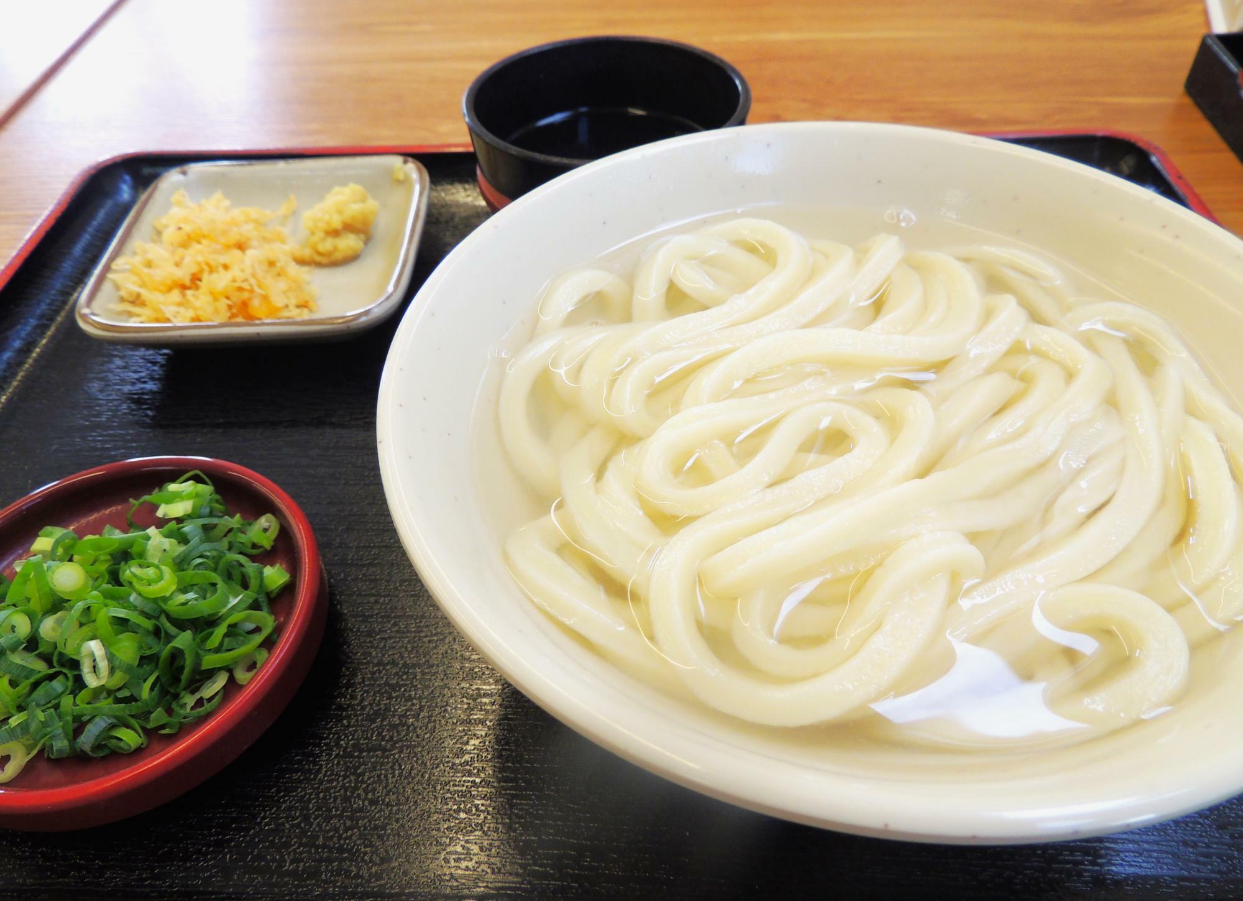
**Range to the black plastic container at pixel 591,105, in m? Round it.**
roughly 0.30 meters

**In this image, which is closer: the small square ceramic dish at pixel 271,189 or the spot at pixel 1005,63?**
the small square ceramic dish at pixel 271,189

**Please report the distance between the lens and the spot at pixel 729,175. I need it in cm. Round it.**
roughly 22 centimeters

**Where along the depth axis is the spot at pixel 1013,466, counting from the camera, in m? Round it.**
roughly 0.17 meters

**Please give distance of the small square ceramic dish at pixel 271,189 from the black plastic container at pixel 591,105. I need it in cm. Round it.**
roughly 11 centimeters

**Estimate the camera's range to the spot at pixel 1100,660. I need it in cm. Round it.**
roughly 15 centimeters

